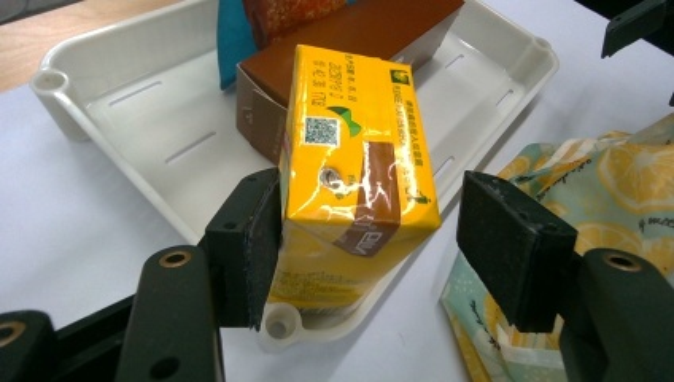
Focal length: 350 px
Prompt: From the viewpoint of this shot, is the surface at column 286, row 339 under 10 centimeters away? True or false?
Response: False

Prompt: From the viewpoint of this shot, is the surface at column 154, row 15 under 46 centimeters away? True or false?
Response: True

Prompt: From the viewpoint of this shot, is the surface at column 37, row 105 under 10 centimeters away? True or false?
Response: False

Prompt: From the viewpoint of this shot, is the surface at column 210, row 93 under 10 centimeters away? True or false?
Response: False

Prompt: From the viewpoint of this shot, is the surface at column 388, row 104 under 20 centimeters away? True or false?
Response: True

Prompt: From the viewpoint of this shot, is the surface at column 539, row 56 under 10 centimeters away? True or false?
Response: False

